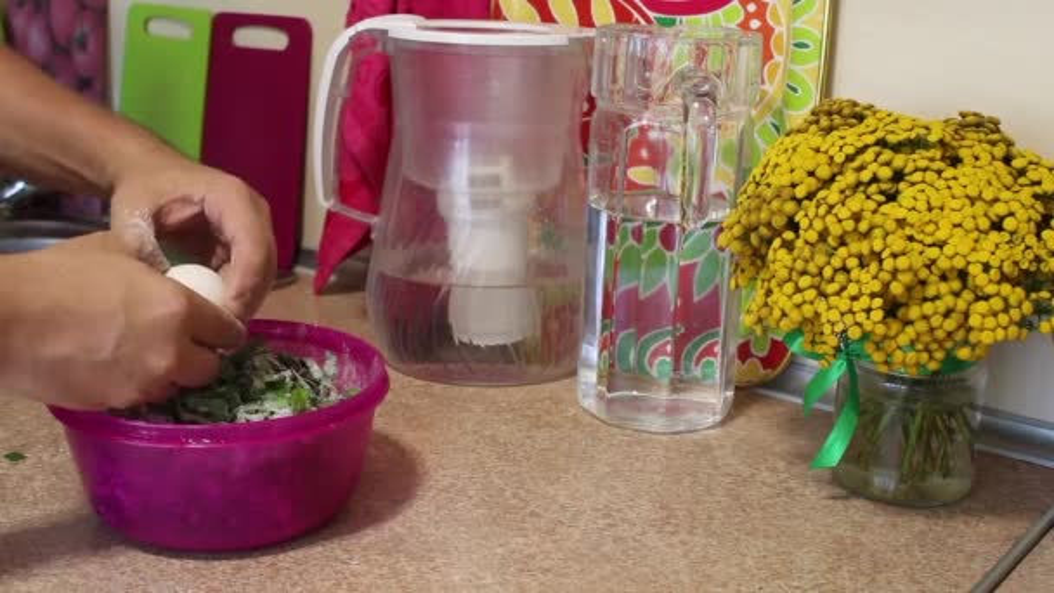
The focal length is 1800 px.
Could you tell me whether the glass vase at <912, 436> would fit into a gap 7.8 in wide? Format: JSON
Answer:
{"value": true}
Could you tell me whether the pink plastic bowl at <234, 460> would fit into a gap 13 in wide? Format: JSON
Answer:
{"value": true}
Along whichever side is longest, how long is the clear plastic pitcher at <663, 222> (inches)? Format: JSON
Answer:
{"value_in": 11.6}
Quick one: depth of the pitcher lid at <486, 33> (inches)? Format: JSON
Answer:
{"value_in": 53.5}
